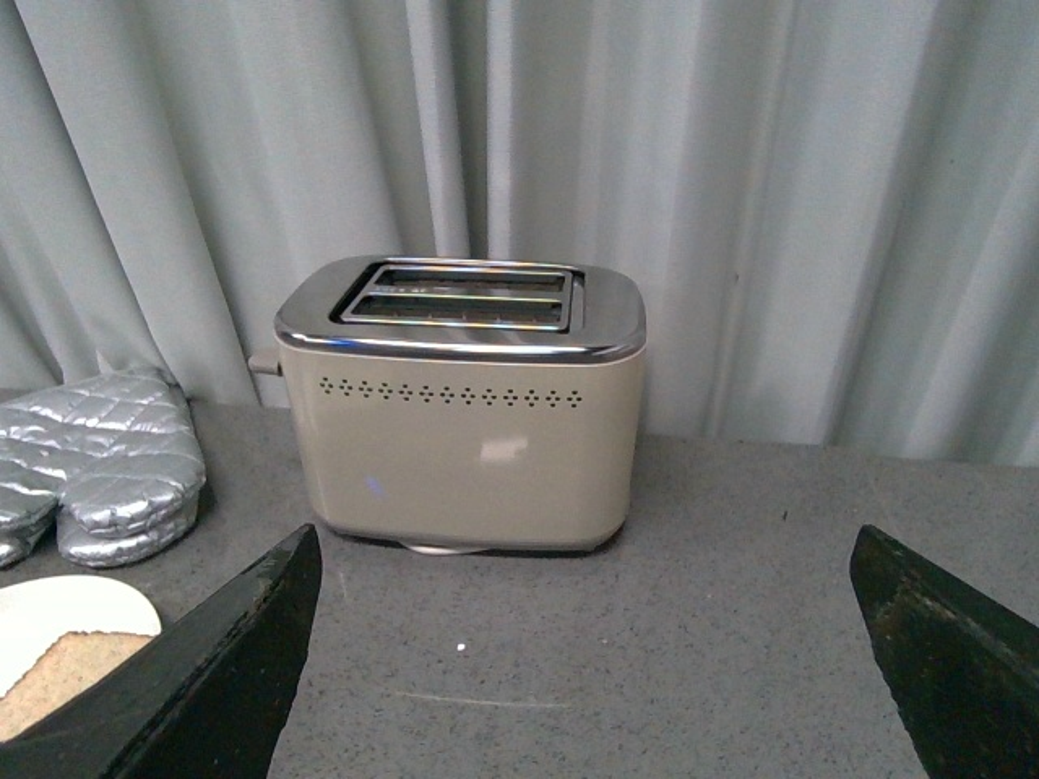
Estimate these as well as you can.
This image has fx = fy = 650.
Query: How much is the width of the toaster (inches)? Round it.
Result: 9
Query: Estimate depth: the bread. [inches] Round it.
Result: 16
